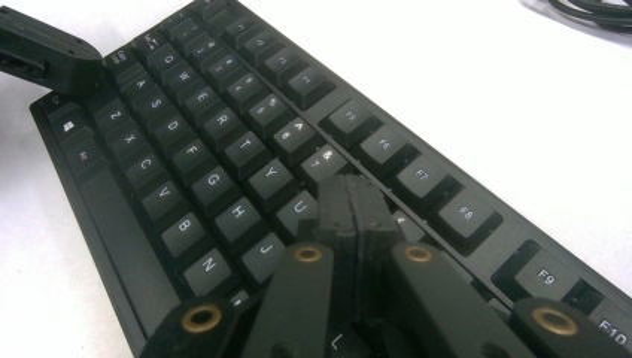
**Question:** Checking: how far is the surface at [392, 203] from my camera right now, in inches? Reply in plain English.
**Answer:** The camera is 4.6 in from the surface at [392, 203].

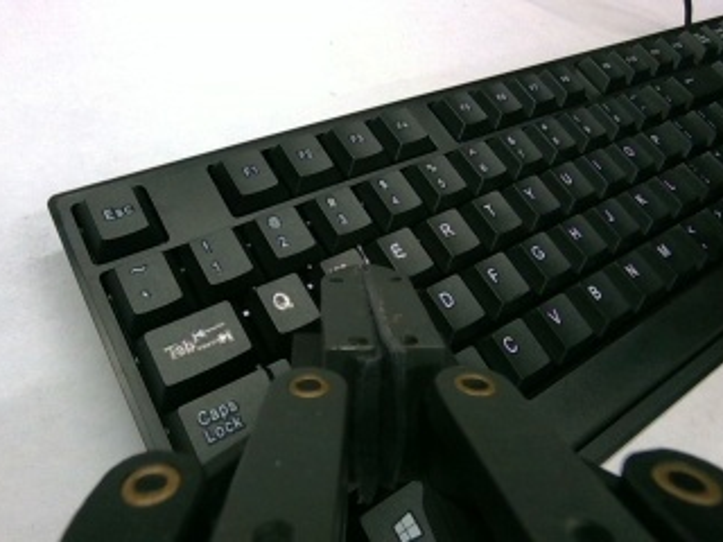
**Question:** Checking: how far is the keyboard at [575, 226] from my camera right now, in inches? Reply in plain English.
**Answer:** The camera is 6.5 in from the keyboard at [575, 226].

